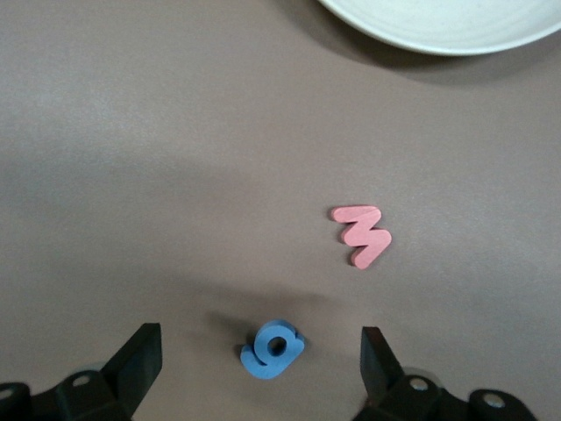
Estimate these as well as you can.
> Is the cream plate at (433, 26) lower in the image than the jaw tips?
No.
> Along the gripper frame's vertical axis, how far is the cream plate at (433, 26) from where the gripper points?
Up 6.3in.
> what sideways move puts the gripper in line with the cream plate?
Right 3.5in.
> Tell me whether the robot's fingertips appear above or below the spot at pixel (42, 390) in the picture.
Above.
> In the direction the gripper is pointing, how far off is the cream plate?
1.1in.
